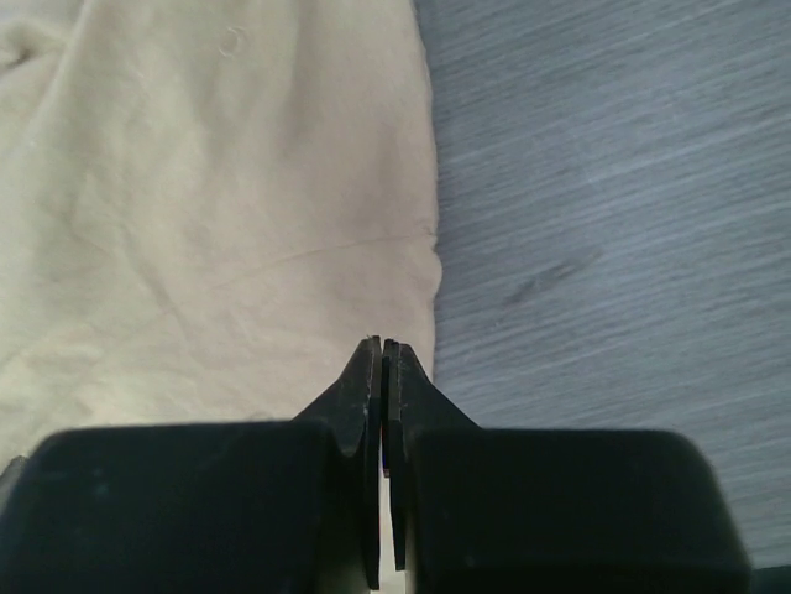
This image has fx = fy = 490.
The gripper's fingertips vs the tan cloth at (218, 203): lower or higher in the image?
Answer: Lower.
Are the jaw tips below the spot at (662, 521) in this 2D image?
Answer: No.
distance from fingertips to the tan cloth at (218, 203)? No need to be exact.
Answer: 9 centimetres.
